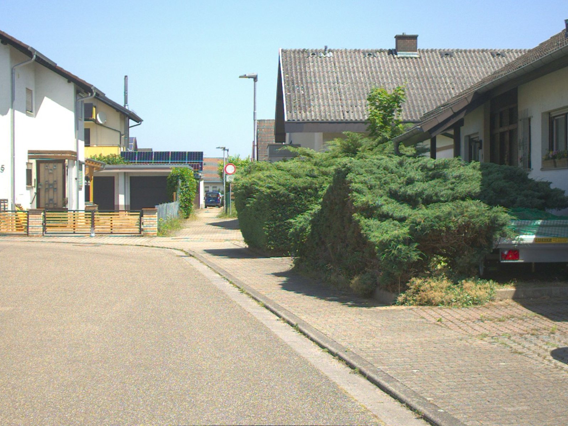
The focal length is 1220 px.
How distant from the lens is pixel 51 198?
4786 centimetres

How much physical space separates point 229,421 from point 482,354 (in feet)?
12.2

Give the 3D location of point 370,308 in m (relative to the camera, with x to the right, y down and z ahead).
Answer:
(1.11, 1.22, 15.63)

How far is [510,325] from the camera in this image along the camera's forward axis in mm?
13501

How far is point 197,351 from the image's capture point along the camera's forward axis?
1159 cm

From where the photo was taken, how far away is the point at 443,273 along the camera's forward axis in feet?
52.2

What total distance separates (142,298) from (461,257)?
14.9 ft

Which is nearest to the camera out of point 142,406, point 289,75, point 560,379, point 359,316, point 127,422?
point 127,422

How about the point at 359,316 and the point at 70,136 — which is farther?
the point at 70,136

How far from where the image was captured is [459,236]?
51.3 ft

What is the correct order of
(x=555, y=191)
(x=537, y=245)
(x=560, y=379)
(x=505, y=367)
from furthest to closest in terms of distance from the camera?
(x=555, y=191)
(x=537, y=245)
(x=505, y=367)
(x=560, y=379)

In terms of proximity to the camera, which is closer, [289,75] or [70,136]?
[70,136]

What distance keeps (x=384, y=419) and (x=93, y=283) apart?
11.9 meters

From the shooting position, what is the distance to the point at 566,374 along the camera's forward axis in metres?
10.1

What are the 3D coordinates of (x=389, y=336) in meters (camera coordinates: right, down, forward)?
(1.12, 1.31, 13.00)

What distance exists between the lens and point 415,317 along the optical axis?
14.7 metres

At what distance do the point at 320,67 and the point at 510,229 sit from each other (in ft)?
109

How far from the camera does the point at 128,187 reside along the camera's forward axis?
64112mm

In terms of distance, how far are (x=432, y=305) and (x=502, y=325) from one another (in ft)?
6.94

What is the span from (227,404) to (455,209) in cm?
940

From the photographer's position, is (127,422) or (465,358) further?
(465,358)

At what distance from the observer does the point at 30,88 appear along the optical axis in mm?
44255

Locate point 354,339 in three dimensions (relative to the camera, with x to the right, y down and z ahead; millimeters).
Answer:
(733, 1307, 12686)
